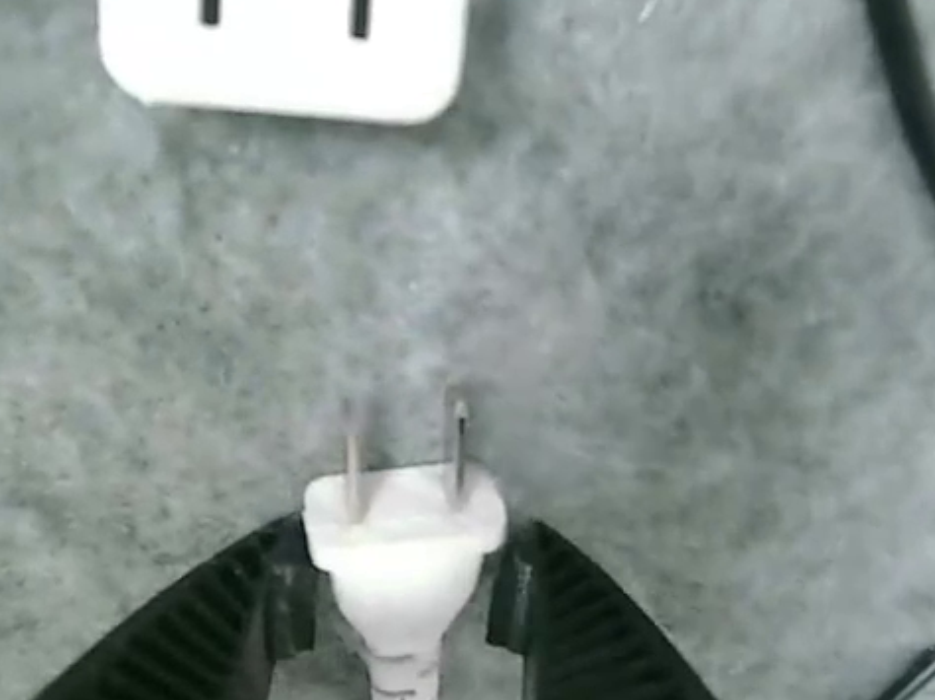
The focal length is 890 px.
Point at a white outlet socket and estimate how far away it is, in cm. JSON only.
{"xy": [287, 20], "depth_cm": 7.3}
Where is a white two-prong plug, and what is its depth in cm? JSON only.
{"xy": [405, 533], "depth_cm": 10.8}
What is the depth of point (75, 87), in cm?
9.3
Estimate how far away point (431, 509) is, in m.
0.110
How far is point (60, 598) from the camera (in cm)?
11.9
